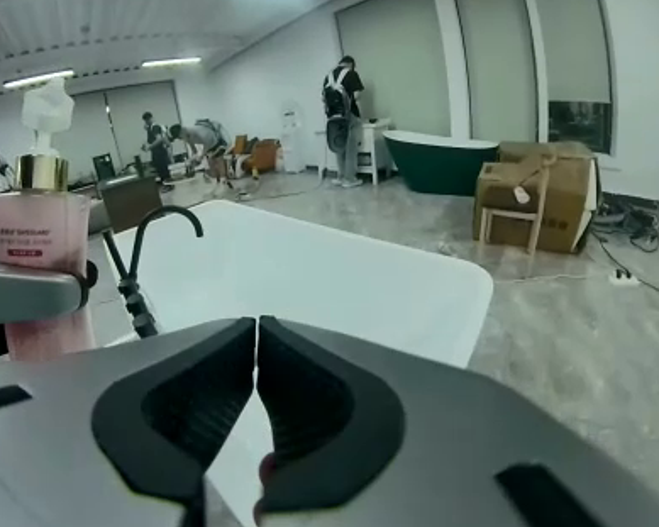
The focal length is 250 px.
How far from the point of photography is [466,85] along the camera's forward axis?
2452 mm

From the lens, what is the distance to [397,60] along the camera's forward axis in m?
2.71

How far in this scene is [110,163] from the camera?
358.9cm

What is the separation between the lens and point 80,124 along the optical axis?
298.4 centimetres

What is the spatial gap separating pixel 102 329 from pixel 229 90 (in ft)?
18.07

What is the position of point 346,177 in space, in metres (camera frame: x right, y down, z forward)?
(0.255, -1.126, 3.306)

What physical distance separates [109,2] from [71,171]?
3.77m

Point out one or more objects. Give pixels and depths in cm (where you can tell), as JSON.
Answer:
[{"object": "tub", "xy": [346, 273], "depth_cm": 99.1}, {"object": "bottle", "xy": [41, 232]}]

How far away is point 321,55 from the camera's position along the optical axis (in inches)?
122.95

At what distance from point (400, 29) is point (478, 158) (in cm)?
193.5

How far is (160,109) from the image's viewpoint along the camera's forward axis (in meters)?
3.95

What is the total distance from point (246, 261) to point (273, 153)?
12.694ft

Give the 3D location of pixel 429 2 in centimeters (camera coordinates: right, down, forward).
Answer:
(143.6, -290.0, 205.5)

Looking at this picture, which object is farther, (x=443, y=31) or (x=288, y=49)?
(x=288, y=49)

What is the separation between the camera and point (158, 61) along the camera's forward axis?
2846 millimetres

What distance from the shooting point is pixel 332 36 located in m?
2.85

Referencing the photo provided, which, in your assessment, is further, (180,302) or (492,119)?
(492,119)

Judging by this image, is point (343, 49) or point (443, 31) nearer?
point (443, 31)
